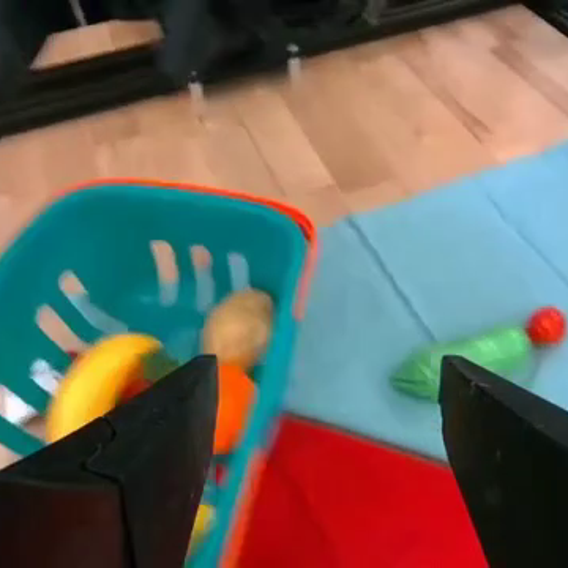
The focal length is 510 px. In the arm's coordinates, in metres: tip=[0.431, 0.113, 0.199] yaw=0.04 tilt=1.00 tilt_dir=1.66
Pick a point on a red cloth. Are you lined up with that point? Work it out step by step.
Red cloth: at (358, 507)
Where the gripper would land if lowered vertically: (336, 554)
Gap right in the image ≈ 0.014 m
Gap up in the image ≈ 0.023 m
Image right, in the arm's axes = (cos(yaw), sin(yaw)) = (cos(0.04), sin(0.04)) = (0.999, 0.040)
Image up, in the arm's axes = (-sin(yaw), cos(yaw)) = (-0.040, 0.999)
Move = gap right × image right + gap up × image up = 0.014 × (0.999, 0.040) + 0.023 × (-0.040, 0.999) = (0.013, 0.024) m
New position = tip + move = (0.431, 0.113) + (0.013, 0.024) = (0.444, 0.137) m
Distance to move = √(0.013² + 0.024²) = 0.027 m
Lined up (within 0.02 m)? 0.027 ≥ 0.02, so no
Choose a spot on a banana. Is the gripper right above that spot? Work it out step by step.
Banana: at (123, 360)
Where the gripper would land if lowered vertically: (336, 554)
Gap right in the image ≈ -0.120 m
Gap up in the image ≈ 0.101 m
Image right, in the arm's axes = (cos(yaw), sin(yaw)) = (cos(0.04), sin(0.04)) = (0.999, 0.040)
Image up, in the arm's axes = (-sin(yaw), cos(yaw)) = (-0.040, 0.999)
Move = gap right × image right + gap up × image up = -0.120 × (0.999, 0.040) + 0.101 × (-0.040, 0.999) = (-0.124, 0.096) m
New position = tip + move = (0.431, 0.113) + (-0.124, 0.096) = (0.307, 0.209) m
Distance to move = √((-0.124)² + 0.096²) = 0.157 m
Lined up (within 0.02 m)? 0.157 ≥ 0.02, so no
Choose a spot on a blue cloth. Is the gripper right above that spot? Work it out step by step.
Blue cloth: at (442, 265)
Where the gripper would land if lowered vertically: (336, 554)
Gap right in the image ≈ 0.090 m
Gap up in the image ≈ 0.189 m
Image right, in the arm's axes = (cos(yaw), sin(yaw)) = (cos(0.04), sin(0.04)) = (0.999, 0.040)
Image up, in the arm's axes = (-sin(yaw), cos(yaw)) = (-0.040, 0.999)
Move = gap right × image right + gap up × image up = 0.090 × (0.999, 0.040) + 0.189 × (-0.040, 0.999) = (0.082, 0.192) m
New position = tip + move = (0.431, 0.113) + (0.082, 0.192) = (0.513, 0.305) m
Distance to move = √(0.082² + 0.192²) = 0.209 m
Lined up (within 0.02 m)? 0.209 ≥ 0.02, so no
